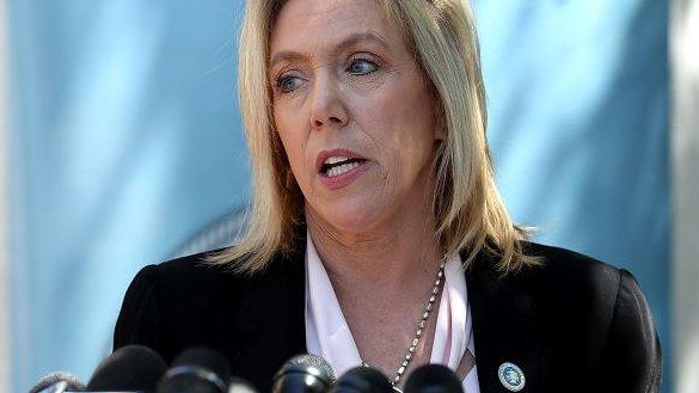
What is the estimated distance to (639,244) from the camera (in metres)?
8.14

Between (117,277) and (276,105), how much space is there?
1.84m

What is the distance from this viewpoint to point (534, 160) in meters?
8.03

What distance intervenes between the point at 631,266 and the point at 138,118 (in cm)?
144

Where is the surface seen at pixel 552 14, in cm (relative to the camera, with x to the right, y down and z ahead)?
(56, -50, 798)

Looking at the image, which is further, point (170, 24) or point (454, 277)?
point (170, 24)

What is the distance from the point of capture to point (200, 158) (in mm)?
7870

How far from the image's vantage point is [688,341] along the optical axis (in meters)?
8.75

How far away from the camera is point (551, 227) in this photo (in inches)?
317

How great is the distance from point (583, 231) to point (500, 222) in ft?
5.45

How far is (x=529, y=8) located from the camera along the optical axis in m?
7.96

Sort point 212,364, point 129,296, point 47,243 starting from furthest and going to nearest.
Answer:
point 47,243 → point 129,296 → point 212,364

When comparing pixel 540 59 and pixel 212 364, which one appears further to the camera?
pixel 540 59

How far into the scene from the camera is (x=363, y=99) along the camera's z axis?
232 inches

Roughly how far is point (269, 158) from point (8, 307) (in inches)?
80.7

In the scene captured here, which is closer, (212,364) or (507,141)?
(212,364)

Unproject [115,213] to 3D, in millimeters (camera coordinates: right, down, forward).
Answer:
(-628, 45, 7831)

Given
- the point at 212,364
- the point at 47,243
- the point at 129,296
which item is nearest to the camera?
the point at 212,364

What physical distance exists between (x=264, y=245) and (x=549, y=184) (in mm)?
2021

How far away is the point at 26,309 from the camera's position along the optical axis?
7.75m

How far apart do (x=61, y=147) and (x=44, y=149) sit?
0.15ft

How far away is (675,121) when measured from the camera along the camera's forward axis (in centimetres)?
874

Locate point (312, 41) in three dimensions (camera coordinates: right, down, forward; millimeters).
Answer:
(-76, -319, 5998)
